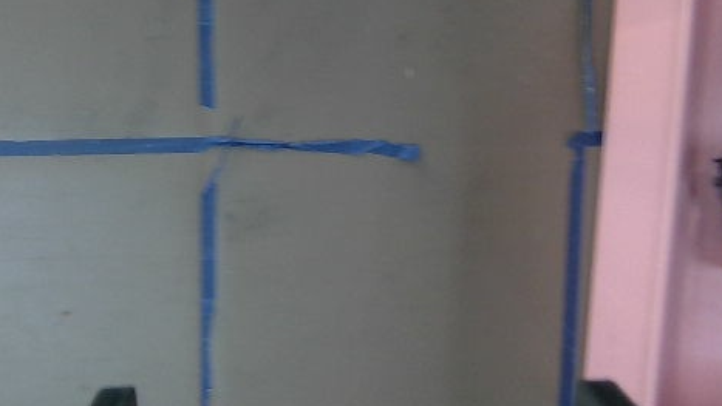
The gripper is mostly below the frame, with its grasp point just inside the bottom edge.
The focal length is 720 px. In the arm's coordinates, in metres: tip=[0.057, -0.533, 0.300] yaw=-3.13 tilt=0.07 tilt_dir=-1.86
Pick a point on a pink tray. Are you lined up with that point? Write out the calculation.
Pink tray: at (691, 340)
Going straight down, the gripper lands at: (312, 214)
Gap right in the picture ≈ 0.248 m
Gap up in the picture ≈ -0.091 m
Picture right, in the arm's axes = (cos(yaw), sin(yaw)) = (cos(-3.13), sin(-3.13)) = (-1.000, -0.012)
Picture up, in the arm's axes = (-sin(yaw), cos(yaw)) = (0.012, -1.000)
Move = gap right × picture right + gap up × picture up = 0.248 × (-1.000, -0.012) + (-0.091) × (0.012, -1.000) = (-0.249, 0.088) m
Goal = tip + move = (0.057, -0.533) + (-0.249, 0.088) = (-0.192, -0.445) m
Distance to move = √((-0.249)² + 0.088²) = 0.264 m
Lined up (within 0.02 m)? 0.264 ≥ 0.02, so no
